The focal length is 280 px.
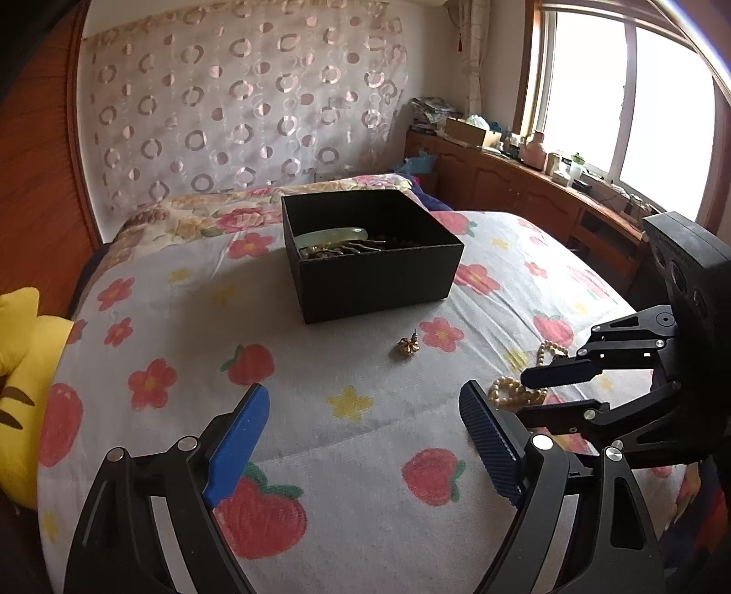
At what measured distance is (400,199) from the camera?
0.281m

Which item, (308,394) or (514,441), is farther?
(308,394)

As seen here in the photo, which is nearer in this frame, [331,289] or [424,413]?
[424,413]

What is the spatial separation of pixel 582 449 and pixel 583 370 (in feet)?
0.194

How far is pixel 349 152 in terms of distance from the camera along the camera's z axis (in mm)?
1860

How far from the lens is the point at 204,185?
1585 mm

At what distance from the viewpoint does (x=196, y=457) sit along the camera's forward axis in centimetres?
6.2

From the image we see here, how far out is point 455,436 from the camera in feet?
0.490

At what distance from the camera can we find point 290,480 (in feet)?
0.406

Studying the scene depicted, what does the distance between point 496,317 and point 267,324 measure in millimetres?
193

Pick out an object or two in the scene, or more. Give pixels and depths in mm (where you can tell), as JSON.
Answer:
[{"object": "pearl necklace", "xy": [516, 392]}, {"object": "yellow plush toy", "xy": [23, 365]}, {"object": "small gold earring", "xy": [407, 345], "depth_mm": 195}, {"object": "black open box", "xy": [373, 255], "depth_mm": 182}, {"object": "round table", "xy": [319, 411], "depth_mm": 157}, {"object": "pale green bangle", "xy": [329, 235]}]

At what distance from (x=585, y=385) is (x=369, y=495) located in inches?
7.63

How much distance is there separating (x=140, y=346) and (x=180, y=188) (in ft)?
6.332

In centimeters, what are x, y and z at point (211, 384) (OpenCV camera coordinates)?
(-10.0, 4.8, 16.1)

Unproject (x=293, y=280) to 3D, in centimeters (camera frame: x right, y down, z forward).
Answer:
(-6.1, -2.6, 23.5)

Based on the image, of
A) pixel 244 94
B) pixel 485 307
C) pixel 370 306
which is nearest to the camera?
pixel 370 306

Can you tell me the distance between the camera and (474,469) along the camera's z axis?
133mm

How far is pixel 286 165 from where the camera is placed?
1.763 metres
